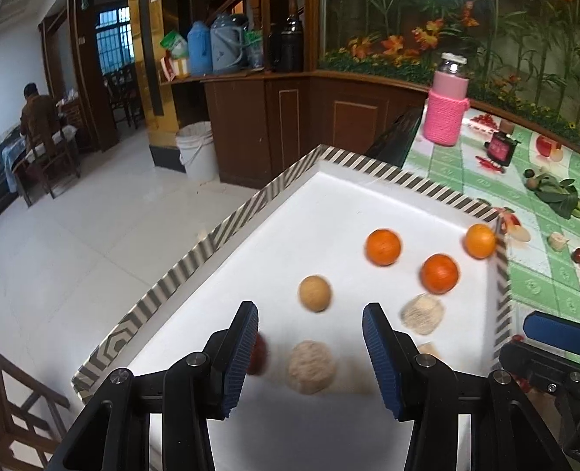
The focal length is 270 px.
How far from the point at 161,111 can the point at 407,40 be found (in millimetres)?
1681

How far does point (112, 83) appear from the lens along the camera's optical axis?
9.262ft

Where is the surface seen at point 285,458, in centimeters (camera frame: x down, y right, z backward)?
(12.3, -0.5, -11.2)

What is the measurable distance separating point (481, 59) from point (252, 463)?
1.538 meters

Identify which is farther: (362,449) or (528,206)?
(528,206)

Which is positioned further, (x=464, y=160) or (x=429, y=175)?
(x=464, y=160)

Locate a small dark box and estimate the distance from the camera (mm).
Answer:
(501, 149), 386 mm

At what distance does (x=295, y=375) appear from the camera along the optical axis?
0.134 m

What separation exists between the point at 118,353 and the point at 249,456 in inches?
4.02

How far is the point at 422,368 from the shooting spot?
0.068m

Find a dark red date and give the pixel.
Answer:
(258, 354)

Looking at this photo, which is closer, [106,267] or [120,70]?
[106,267]

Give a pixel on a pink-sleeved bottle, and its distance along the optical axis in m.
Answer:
(446,101), 0.384 m

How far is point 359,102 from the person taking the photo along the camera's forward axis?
47.65 inches

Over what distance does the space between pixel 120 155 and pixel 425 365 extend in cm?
319.6

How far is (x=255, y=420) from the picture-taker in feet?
0.423

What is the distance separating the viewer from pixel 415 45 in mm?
933

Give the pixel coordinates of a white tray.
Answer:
[356,196]

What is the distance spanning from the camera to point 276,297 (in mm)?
194

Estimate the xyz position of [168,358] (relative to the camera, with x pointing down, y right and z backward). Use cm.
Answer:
(8.1, -8.3, -15.4)

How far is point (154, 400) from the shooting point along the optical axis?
2.53 inches

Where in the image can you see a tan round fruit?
(313,293)
